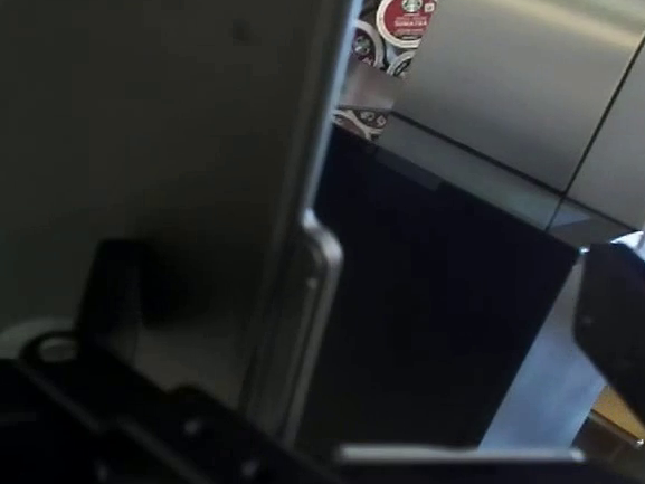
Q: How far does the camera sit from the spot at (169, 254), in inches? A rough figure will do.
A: Approximately 6 in.
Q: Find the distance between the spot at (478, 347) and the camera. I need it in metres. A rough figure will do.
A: The spot at (478, 347) sits about 0.31 m away.
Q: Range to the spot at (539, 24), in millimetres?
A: Roughly 368 mm from the viewpoint.
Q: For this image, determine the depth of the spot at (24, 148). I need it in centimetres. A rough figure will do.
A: Roughly 16 cm from the viewpoint.
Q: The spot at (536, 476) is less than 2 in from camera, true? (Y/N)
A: N
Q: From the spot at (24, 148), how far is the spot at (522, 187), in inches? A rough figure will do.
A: Straight line: 9 in.
